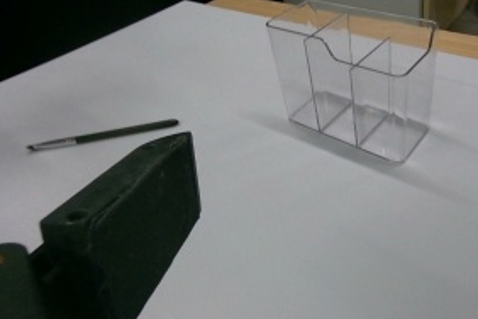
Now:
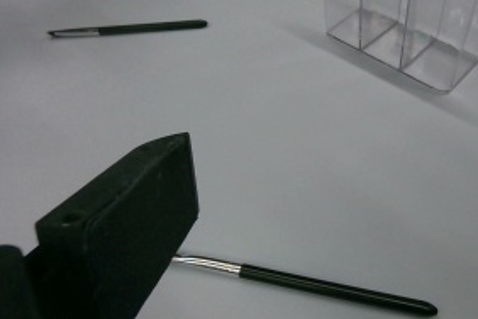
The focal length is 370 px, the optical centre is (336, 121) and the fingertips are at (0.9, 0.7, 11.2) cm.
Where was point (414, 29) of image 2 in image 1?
[368, 107]
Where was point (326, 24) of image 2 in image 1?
[287, 111]
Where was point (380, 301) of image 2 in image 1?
out of view
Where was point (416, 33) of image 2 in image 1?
[369, 110]
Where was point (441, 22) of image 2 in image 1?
[389, 98]
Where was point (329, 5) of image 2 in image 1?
[288, 94]
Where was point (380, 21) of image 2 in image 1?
[333, 104]
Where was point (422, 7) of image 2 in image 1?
[366, 90]
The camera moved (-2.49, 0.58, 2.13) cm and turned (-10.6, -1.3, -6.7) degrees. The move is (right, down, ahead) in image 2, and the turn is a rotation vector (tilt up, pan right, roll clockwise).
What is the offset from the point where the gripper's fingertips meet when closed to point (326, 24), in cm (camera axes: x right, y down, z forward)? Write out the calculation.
Same point in image 1: (287, 111)
Lens distortion: small
With the camera's turn undone = (287, 111) rotated by (10.6, 1.3, 6.7) degrees = (300, 36)
Disparity in x = 300 - 326 = -26 px
Pixels from centre = 300 - 336 = -36 px
Depth = (focal length · move right - pixels from centre · move ahead) / disparity = (370 · (-2.49) - (-36) · 2.13) / (-26) = (-921.3 - (-76.68)) / (-26) = -844.62 / (-26) = 32.5 cm
Right of the camera = (x - centre x) · depth / focal length = (326 - 336) · 32.5 / 370 = -0.9 cm
Down from the camera = (y - centre y) · depth / focal length = (24 - 121) · 32.5 / 370 = -8.5 cm
From the fingertips = (right, down, depth) - fingertips = (-0.9, -8.5, 32.5) - (0.9, 0.7, 11.2) = (-1.8, -9.2, 21.3) cm
Would closing now pinch that exact spot? no
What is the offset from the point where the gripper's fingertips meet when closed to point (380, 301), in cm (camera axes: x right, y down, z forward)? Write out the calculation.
Same point in image 1: out of view, so can't triangulate
Depth ≈ 18.5 cm
Right of the camera = (x - centre x) · depth / focal length = (380 - 336) · 18.5 / 370 = 2.2 cm
Down from the camera = (y - centre y) · depth / focal length = (301 - 121) · 18.5 / 370 = 9.0 cm
From the fingertips = (right, down, depth) - fingertips = (2.2, 9.0, 18.5) - (0.9, 0.7, 11.2) = (1.3, 8.3, 7.3) cm
Would closing now pinch that exact spot? no
